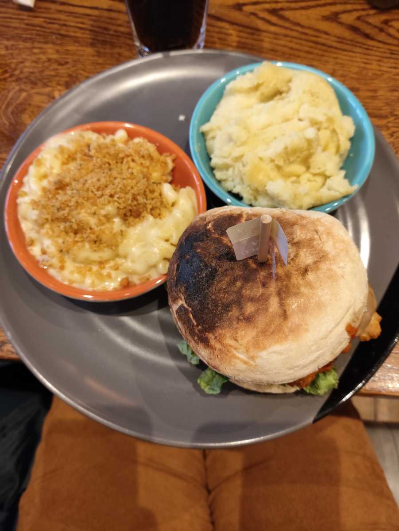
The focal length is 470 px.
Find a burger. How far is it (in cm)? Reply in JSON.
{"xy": [269, 307], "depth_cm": 23.7}
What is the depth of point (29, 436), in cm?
35.9
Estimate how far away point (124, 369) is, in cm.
29.6
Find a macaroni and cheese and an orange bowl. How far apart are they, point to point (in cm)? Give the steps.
Macaroni and cheese: pixel (103, 209), depth: about 29.2 cm
Orange bowl: pixel (18, 238), depth: about 30.3 cm
Offset in the image plane: about 5.9 cm
Depth offset = 30.3 - 29.2 = 1.1 cm
Distance = sqrt(offset in the image plane^2 + depth offset^2) = sqrt(5.9^2 + 1.1^2) = 6.0 cm
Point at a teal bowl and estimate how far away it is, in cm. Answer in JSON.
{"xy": [347, 106], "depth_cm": 31.4}
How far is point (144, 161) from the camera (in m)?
0.309
